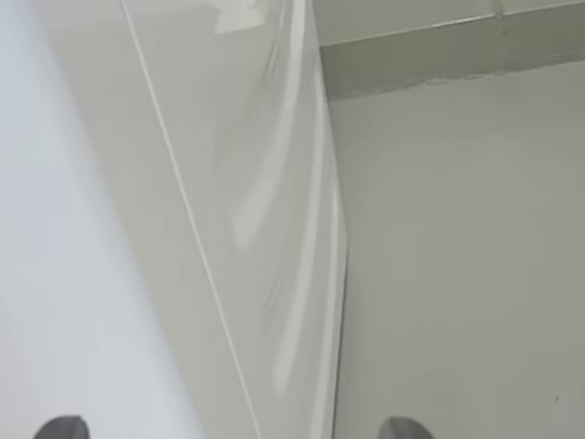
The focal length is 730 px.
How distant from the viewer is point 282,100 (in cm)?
42.8

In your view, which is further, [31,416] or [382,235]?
[382,235]

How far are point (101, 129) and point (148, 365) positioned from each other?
0.078 meters

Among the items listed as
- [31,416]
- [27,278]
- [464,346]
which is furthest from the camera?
[464,346]

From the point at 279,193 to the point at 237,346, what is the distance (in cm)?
12.3

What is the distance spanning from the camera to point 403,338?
1.997 feet

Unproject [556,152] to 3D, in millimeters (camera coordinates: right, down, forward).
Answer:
(264, -64, 785)

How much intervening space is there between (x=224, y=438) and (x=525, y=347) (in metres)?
0.370

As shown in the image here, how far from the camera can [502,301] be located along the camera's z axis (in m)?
0.623

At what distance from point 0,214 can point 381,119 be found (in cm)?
75.2

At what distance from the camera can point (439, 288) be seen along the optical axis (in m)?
0.650

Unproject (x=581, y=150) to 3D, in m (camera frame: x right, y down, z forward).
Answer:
(0.286, -0.065, 0.777)

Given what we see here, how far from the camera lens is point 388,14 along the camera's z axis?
0.972m

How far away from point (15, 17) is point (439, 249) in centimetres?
57.1

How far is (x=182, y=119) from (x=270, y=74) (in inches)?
6.18

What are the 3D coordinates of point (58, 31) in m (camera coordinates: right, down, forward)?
(-0.055, -0.044, 0.173)

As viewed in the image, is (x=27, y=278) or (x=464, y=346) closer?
(x=27, y=278)

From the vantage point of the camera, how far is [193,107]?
265mm

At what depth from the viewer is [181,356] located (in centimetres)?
23.2

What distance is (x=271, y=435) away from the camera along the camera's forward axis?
0.338m

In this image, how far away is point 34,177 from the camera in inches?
7.35

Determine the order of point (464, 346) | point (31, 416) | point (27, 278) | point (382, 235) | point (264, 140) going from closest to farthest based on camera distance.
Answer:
1. point (27, 278)
2. point (31, 416)
3. point (264, 140)
4. point (464, 346)
5. point (382, 235)
